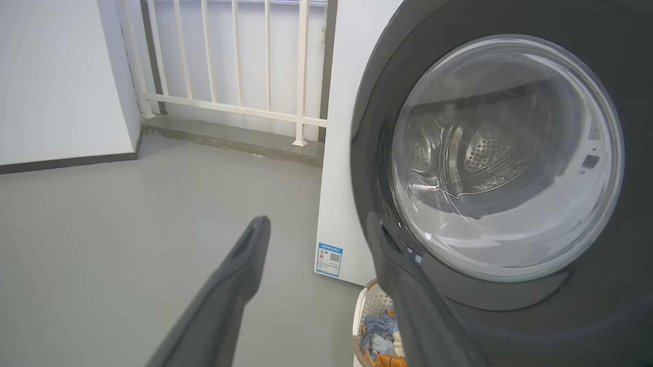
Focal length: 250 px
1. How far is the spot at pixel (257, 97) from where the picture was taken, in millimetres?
Around 1406 mm.
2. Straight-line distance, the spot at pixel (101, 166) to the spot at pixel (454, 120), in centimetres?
Around 152.1 cm.
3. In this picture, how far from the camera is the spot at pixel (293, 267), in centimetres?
Around 75.1 cm.
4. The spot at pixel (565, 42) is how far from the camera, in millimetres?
Around 342 mm.
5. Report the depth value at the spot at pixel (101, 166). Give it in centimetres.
Around 121.9 cm.
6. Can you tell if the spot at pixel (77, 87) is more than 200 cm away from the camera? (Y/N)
N.
